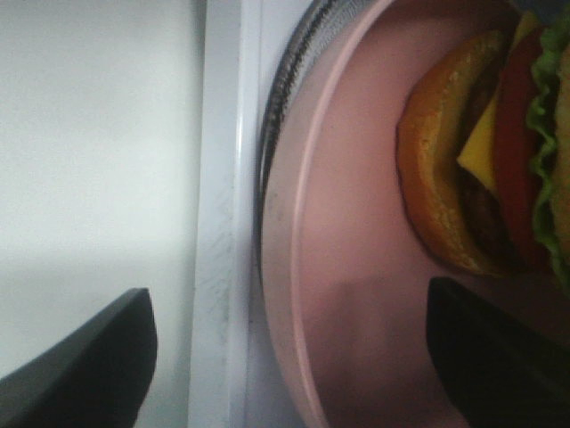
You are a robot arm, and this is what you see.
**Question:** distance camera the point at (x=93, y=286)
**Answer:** approximately 16.9 cm

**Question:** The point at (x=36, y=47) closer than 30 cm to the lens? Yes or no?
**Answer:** yes

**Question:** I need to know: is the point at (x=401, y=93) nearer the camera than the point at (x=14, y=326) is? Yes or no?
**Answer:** no

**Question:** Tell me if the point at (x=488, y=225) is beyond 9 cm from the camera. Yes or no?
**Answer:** yes

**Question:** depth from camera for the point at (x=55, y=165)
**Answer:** approximately 16.1 cm

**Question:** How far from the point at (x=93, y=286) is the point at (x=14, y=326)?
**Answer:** approximately 2.8 cm

